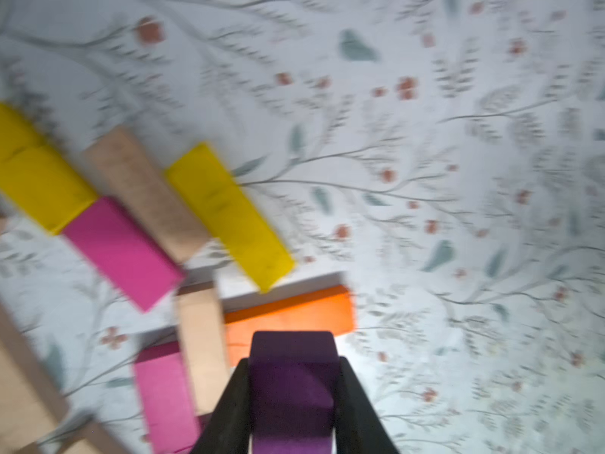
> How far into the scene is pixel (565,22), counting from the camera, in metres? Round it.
0.22 metres.
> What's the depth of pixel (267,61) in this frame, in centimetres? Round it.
16 centimetres.
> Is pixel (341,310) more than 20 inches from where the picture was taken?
No.
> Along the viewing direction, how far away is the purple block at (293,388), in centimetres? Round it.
7 centimetres.
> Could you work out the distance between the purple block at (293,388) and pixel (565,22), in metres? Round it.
0.34 metres.
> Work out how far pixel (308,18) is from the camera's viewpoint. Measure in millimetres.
163 millimetres.
